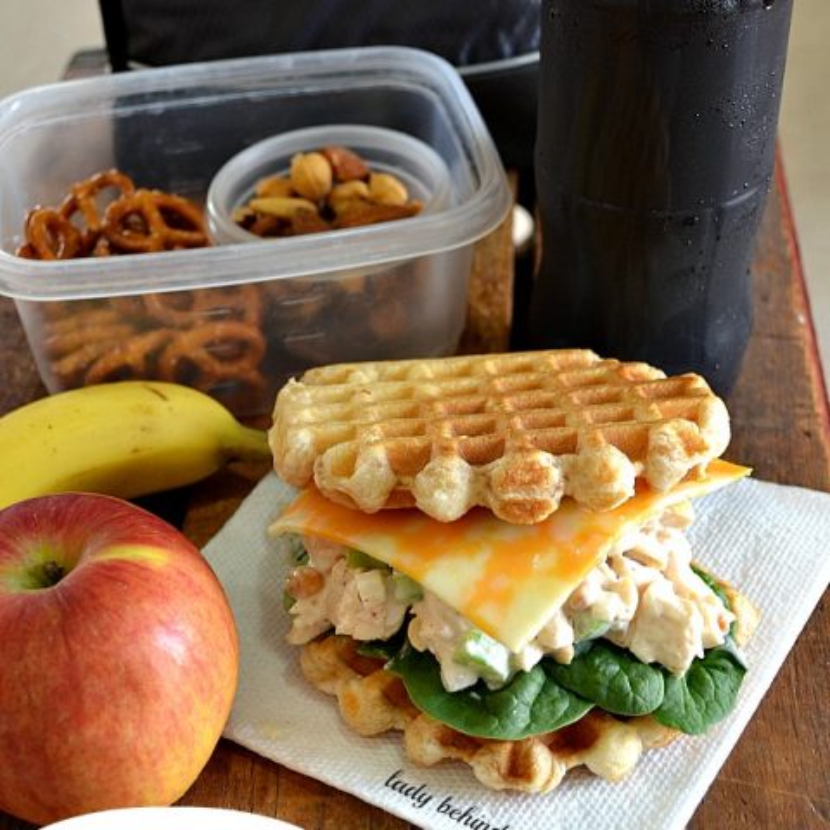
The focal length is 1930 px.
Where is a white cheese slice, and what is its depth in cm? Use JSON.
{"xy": [493, 549], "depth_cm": 41.9}
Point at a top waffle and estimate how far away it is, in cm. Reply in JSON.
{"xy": [495, 433], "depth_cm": 43.6}
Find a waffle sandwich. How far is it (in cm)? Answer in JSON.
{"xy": [509, 557], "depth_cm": 41.6}
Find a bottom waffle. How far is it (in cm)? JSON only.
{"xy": [485, 756], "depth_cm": 42.0}
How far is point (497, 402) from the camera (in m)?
0.452
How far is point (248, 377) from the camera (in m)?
0.540
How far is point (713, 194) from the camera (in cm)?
48.2
